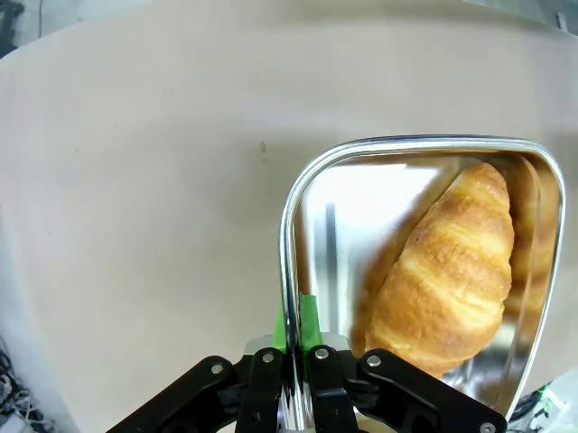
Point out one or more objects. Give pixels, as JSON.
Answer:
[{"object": "filled steel container", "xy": [334, 216]}]

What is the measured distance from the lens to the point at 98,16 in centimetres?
25.7

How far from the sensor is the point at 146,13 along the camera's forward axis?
264mm

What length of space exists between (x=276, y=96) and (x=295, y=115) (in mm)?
26

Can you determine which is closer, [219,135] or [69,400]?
[219,135]

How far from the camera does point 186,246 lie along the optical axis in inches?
12.12

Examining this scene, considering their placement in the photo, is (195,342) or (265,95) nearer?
(265,95)

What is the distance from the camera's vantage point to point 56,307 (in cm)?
30.3

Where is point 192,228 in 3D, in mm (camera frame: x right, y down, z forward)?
(-93, 7, 306)

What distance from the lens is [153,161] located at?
0.292 metres

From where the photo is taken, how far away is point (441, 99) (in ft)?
1.017

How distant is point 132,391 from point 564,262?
625 millimetres

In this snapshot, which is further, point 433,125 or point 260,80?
point 433,125

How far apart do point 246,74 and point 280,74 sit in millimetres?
33

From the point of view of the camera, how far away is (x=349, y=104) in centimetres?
30.2

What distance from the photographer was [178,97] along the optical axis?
0.284 metres

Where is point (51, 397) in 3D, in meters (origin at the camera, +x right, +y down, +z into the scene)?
(-0.333, 0.247, 0.322)

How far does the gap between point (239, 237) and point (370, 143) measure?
206mm
